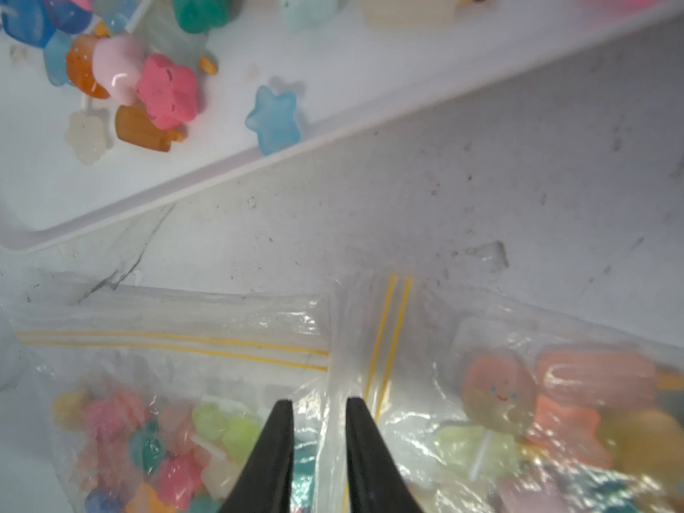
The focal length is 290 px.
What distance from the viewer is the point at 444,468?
112 mm

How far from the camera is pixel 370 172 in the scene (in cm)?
10.3

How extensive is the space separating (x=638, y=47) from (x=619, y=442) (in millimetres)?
103

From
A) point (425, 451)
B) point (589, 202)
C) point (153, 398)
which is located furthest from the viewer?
point (153, 398)

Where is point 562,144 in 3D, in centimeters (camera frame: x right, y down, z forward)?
(6.4, -3.1, 9.0)

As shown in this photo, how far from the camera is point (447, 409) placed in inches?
4.33

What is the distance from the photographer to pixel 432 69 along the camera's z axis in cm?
9.0

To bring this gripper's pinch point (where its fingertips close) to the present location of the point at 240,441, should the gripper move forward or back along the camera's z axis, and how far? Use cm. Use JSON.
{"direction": "forward", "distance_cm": 3.6}

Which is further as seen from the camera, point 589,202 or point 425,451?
point 425,451

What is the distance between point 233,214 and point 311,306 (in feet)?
0.160

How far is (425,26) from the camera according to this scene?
8.8 cm

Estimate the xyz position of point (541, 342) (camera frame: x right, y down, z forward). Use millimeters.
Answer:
(65, 26, 102)

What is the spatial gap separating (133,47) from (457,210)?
0.434 feet

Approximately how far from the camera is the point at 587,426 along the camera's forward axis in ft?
0.317

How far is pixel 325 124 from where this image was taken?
9.9 centimetres

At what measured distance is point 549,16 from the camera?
0.271ft

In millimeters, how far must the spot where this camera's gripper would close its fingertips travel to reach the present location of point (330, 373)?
25

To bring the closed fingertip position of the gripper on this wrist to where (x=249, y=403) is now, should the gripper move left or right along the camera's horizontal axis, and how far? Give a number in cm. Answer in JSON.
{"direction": "left", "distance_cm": 3.5}

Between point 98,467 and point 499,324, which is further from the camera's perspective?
point 98,467

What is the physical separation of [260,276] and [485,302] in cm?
8.5

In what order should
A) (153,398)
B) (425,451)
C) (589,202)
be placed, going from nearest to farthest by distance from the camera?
(589,202), (425,451), (153,398)

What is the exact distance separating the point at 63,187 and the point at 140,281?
0.197 ft

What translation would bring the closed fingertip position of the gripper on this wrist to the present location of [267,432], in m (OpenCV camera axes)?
(-0.012, -0.004, -0.019)

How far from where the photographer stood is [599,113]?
8.7 centimetres

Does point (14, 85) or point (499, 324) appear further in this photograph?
point (14, 85)

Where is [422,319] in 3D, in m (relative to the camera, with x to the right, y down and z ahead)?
(0.029, 0.021, 0.109)

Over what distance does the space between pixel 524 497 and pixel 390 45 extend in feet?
0.471
